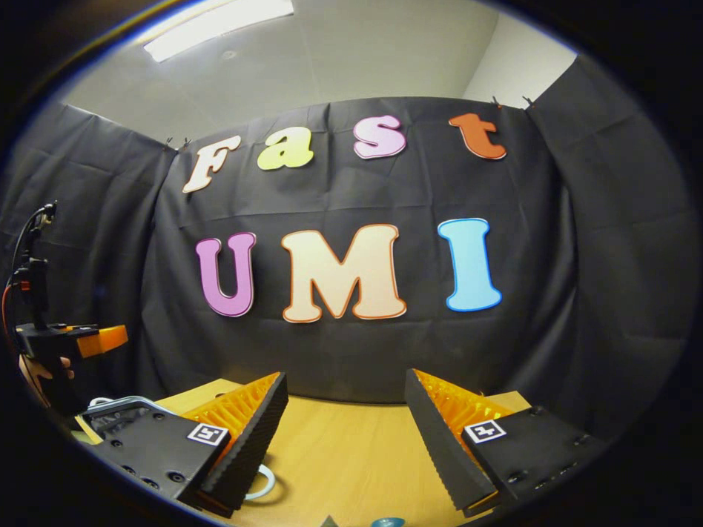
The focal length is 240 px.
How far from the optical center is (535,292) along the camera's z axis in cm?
57.6

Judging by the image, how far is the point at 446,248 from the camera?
684 mm

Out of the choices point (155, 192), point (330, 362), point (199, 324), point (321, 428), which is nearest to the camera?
point (321, 428)

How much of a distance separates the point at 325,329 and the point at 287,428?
37.2cm

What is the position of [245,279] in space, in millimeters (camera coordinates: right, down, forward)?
(-353, 60, 738)

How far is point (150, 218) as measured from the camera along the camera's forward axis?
2.898ft

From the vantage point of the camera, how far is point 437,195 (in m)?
0.725

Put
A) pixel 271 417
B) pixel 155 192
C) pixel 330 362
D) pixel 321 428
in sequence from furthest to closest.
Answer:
1. pixel 155 192
2. pixel 330 362
3. pixel 321 428
4. pixel 271 417

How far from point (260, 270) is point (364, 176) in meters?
0.515

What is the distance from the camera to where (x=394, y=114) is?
0.821 meters

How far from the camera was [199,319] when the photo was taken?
771 mm

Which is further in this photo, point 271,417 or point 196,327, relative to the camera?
point 196,327

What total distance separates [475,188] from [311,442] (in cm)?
99.2

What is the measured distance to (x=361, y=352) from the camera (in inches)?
26.17

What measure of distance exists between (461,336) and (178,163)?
1644mm

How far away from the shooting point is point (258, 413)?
88 mm

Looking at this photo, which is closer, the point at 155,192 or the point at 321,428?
the point at 321,428

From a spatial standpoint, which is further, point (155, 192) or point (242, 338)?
point (155, 192)

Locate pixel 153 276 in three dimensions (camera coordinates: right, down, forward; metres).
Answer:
(-0.923, 0.062, 0.834)

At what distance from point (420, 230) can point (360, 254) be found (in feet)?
0.669

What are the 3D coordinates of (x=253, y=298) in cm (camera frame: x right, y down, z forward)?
(-32.5, 12.9, 73.7)

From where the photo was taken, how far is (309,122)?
35.06 inches

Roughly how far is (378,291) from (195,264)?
2.359 ft
